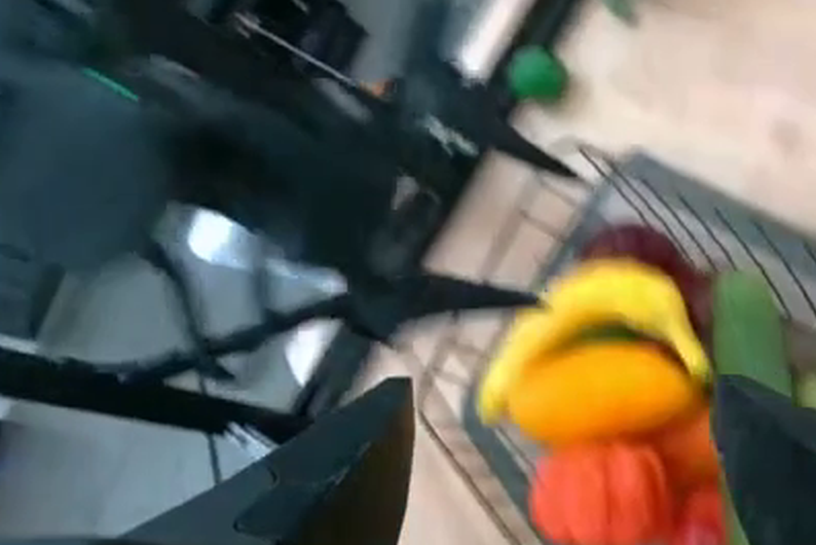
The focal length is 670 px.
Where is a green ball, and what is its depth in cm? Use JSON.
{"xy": [539, 75], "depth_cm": 64.7}
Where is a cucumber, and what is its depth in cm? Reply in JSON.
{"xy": [749, 321], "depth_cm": 34.0}
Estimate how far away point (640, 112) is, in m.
0.579
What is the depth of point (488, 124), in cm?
29.2
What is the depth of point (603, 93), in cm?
62.5
